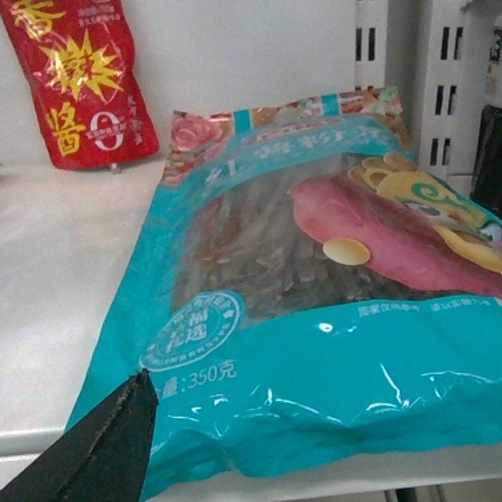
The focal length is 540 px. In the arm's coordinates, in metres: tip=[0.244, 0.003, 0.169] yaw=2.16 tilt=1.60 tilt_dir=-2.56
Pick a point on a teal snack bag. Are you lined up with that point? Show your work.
Teal snack bag: pixel (352, 305)
Where the gripper would land if lowered straight down: below the picture
Error right in the picture ≈ 0.002 m
Error up in the picture ≈ 0.091 m
Picture right, in the arm's axes = (cos(yaw), sin(yaw)) = (cos(2.16), sin(2.16)) = (-0.556, 0.831)
Picture up, in the arm's axes = (-sin(yaw), cos(yaw)) = (-0.831, -0.556)
Move = error right * picture right + error up * picture up = 0.002 * (-0.556, 0.831) + 0.091 * (-0.831, -0.556) = (-0.077, -0.049) m
New position = tip + move = (0.244, 0.003) + (-0.077, -0.049) = (0.167, -0.046) m
Distance to move = sqrt((-0.077)^2 + (-0.049)^2) = 0.091 m
Lined up (within 0.02 m)? 0.091 >= 0.02, so no
